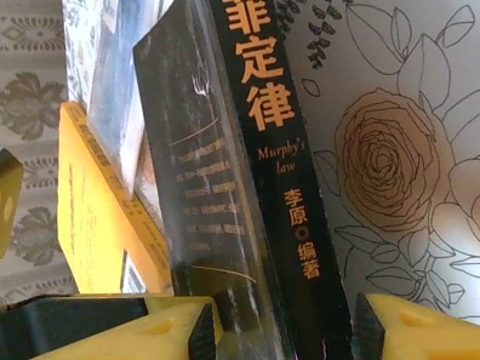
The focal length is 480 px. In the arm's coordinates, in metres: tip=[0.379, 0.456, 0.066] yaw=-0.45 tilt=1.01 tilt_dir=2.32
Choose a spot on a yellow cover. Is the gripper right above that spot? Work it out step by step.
Yellow cover: at (106, 227)
Where the gripper would land: (295, 318)
Gap right in the picture ≈ -0.236 m
Gap up in the picture ≈ -0.044 m (measured in the arm's xy plane; from this camera angle, the point appears above the landing spot)
Picture right, in the arm's axes = (cos(yaw), sin(yaw)) = (cos(-0.45), sin(-0.45)) = (0.900, -0.435)
Picture up, in the arm's axes = (-sin(yaw), cos(yaw)) = (0.435, 0.900)
Move = gap right × picture right + gap up × picture up = -0.236 × (0.900, -0.435) + (-0.044) × (0.435, 0.900) = (-0.232, 0.063) m
Goal = tip + move = (0.379, 0.456) + (-0.232, 0.063) = (0.147, 0.519) m
Length of the move = √((-0.232)² + 0.063²) = 0.240 m
Lined up (within 0.02 m)? 0.240 ≥ 0.02, so no
